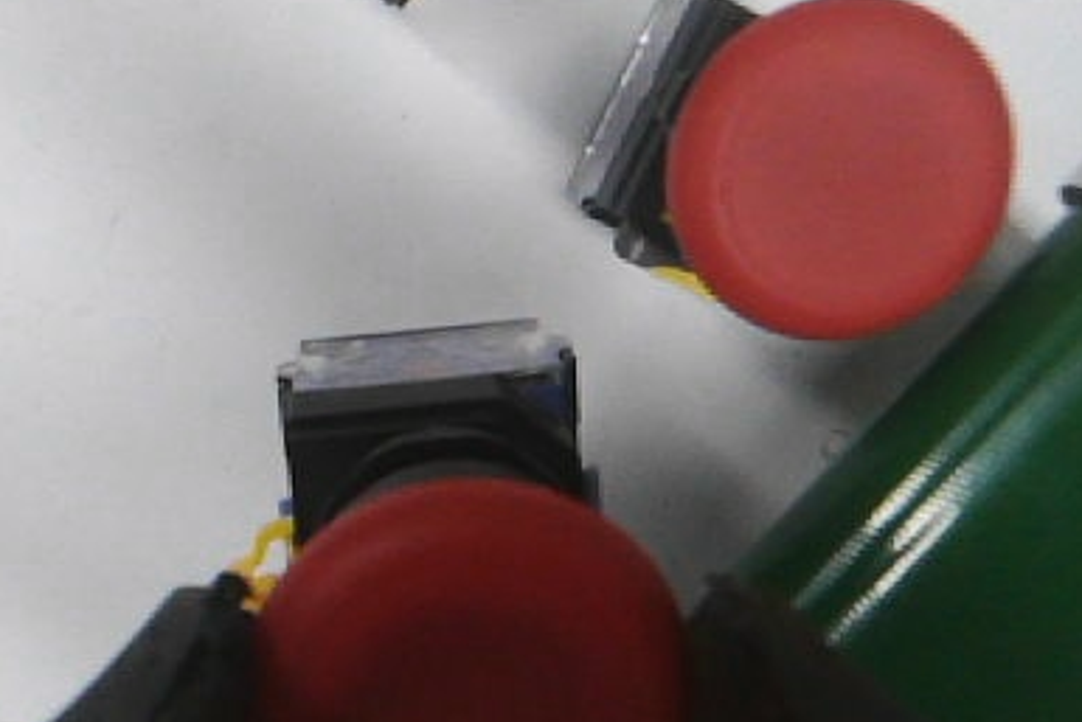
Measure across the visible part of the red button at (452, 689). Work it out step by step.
Real size ≈ 3.7 cm
Opposite edges: (257, 689), (681, 689)
Size in pixels = 681 - 257 = 424 px
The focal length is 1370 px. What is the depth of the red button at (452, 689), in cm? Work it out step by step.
Depth = focal length * real size / size in pixels = 1370 * 3.7 / 424 = 12.0 cm
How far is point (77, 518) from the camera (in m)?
0.23
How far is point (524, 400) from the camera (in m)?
0.15
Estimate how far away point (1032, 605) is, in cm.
17.2
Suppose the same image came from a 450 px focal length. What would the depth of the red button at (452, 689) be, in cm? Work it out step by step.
Depth = focal length * real size / size in pixels = 450 * 3.7 / 424 = 3.9 cm
